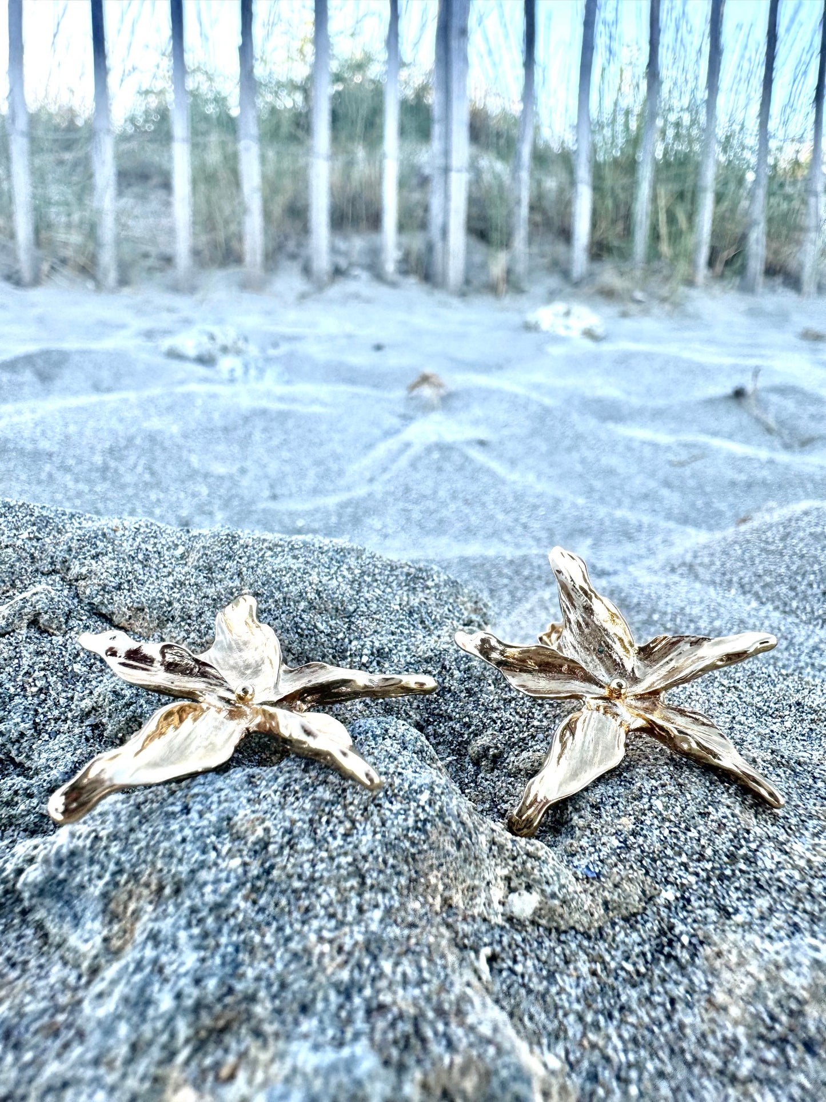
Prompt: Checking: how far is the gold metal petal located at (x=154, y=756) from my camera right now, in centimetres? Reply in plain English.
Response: Along the camera's viewing axis, the gold metal petal located at (x=154, y=756) is 13.6 centimetres out.

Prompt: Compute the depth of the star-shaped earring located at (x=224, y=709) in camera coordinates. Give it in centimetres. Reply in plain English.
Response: The camera is separated from the star-shaped earring located at (x=224, y=709) by 14.6 centimetres.

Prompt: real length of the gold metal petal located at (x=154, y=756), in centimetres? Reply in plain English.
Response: Judging from the image, the gold metal petal located at (x=154, y=756) is about 2.6 centimetres long.

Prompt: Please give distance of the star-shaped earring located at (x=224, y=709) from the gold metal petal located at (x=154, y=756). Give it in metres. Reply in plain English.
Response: The distance from the star-shaped earring located at (x=224, y=709) to the gold metal petal located at (x=154, y=756) is 0.012 metres.

